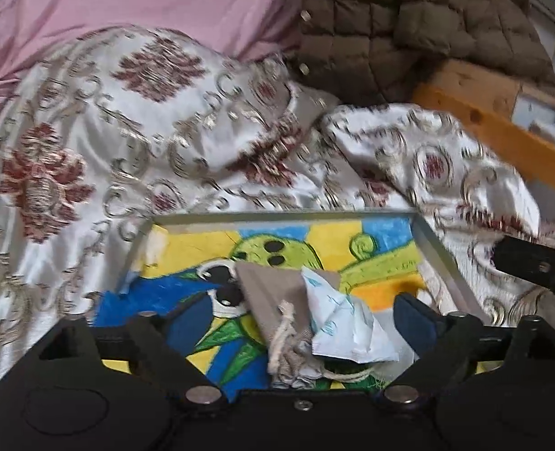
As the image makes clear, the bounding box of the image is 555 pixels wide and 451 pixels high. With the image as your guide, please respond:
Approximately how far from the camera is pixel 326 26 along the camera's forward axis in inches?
26.95

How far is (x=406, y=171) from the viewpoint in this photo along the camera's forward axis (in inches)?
20.39

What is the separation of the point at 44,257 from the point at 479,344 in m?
0.434

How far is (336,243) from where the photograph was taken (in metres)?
0.419

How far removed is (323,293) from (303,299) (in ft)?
0.155

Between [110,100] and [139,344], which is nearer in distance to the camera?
[139,344]

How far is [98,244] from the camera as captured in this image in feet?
1.266

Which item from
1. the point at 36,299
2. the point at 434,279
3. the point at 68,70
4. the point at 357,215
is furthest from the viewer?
the point at 68,70

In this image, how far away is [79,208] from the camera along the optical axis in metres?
0.428

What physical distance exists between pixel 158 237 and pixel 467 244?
0.386 m

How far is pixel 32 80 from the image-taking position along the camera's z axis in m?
0.475

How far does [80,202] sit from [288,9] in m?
0.845

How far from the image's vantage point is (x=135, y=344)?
82mm

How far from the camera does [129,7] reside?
697 millimetres

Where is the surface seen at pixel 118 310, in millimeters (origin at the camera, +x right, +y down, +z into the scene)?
(-157, 83, 299)

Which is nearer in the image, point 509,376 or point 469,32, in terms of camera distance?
point 509,376

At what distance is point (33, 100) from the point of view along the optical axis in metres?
0.436

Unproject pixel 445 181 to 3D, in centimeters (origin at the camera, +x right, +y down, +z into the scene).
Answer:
(26.2, -6.9, 48.2)

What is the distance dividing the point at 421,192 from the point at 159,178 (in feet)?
1.346

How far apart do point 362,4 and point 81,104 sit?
60.3 cm

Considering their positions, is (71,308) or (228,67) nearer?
(71,308)

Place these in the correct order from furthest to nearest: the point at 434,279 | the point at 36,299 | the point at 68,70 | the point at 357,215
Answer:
the point at 68,70 > the point at 357,215 > the point at 434,279 > the point at 36,299

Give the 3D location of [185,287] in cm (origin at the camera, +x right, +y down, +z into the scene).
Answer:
(-10.3, 6.9, 36.5)
